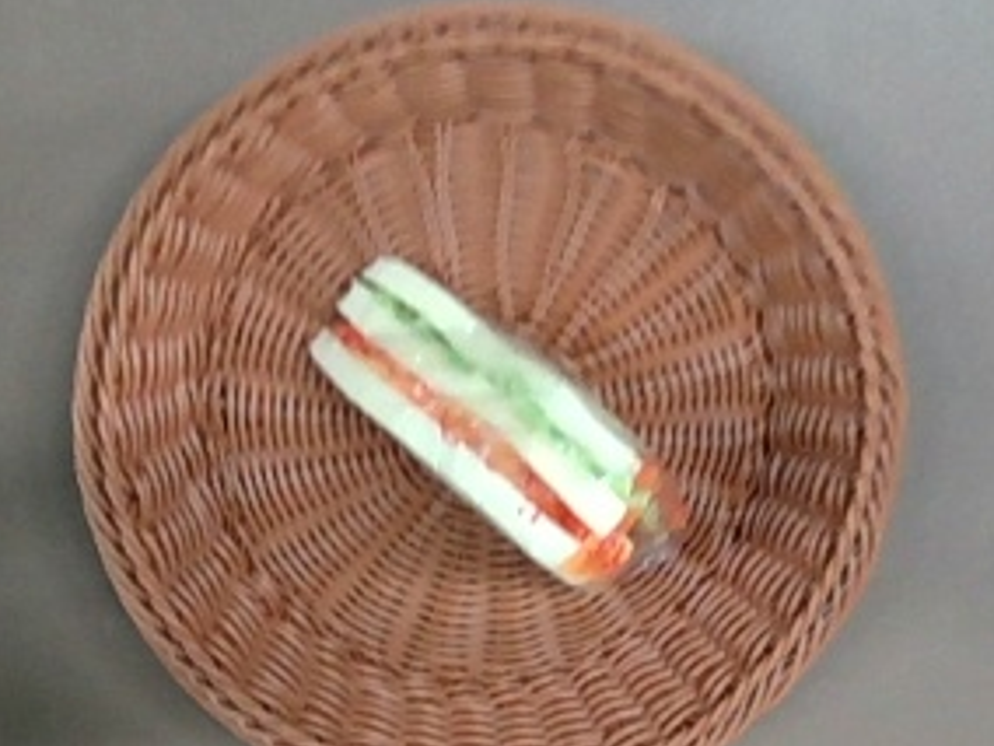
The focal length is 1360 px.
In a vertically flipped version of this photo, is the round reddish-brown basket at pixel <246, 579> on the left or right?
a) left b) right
a
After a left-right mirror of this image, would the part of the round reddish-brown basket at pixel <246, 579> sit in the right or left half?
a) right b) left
a
